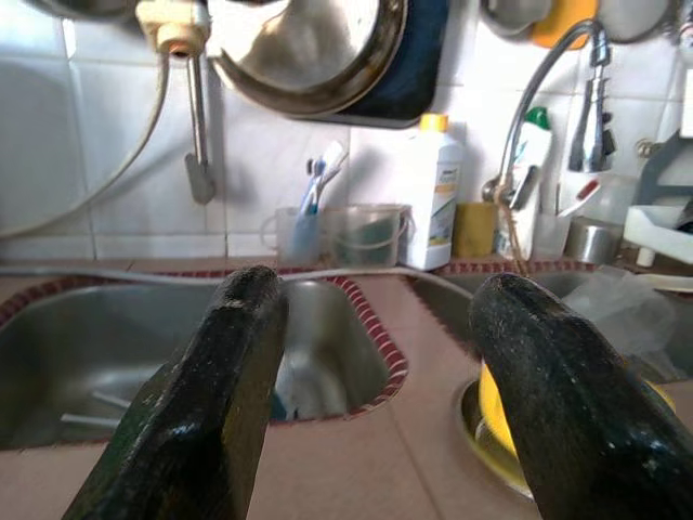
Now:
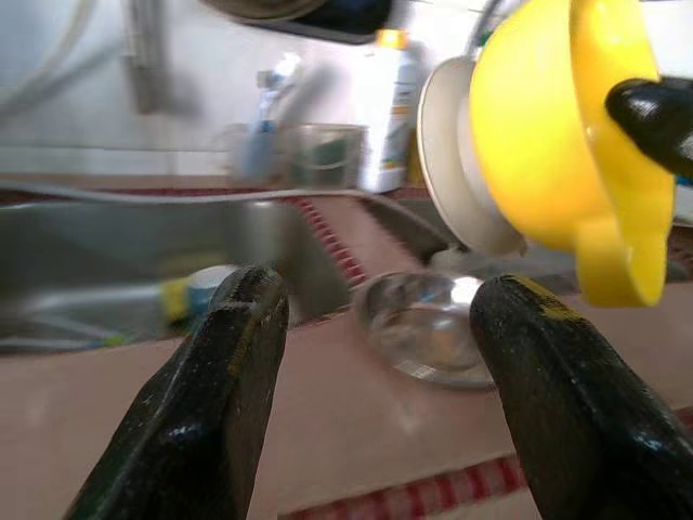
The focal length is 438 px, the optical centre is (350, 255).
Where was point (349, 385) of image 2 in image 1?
[375, 490]
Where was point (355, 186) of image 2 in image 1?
[403, 264]
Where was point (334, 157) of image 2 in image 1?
[379, 236]
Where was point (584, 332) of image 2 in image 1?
on the gripper
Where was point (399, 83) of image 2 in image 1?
[441, 163]
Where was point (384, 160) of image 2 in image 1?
[431, 237]
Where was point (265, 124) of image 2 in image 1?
[312, 207]
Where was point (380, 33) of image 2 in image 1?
[422, 117]
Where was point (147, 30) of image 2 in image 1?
[208, 130]
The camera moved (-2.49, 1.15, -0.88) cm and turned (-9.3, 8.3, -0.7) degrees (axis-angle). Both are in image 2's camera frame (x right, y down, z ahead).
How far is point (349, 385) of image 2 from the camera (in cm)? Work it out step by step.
Match in image 1: (375, 490)
Lens distortion: small
Corrected for the turn = (375, 490) rotated by (9.3, -8.3, 0.7) degrees = (309, 405)
Parallax in x = 309 - 349 = -40 px
Pixels from centre = 309 - 350 = -41 px
Depth = (focal length * move right - pixels from centre * move ahead) / parallax = (438 * (-2.49) - (-41) * (-0.88)) / (-40) = (-1090.62 - 36.08) / (-40) = -1126.7 / (-40) = 28.2 cm
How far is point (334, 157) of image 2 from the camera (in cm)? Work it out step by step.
Match in image 1: (379, 236)
Lens distortion: small
Corrected for the turn = (379, 236) rotated by (9.3, -8.3, 0.7) degrees = (316, 163)
Parallax in x = 316 - 334 = -18 px
Pixels from centre = 316 - 350 = -34 px
Depth = (focal length * move right - pixels from centre * move ahead) / parallax = (438 * (-2.49) - (-34) * (-0.88)) / (-18) = (-1090.62 - 29.92) / (-18) = -1120.54 / (-18) = 62.3 cm
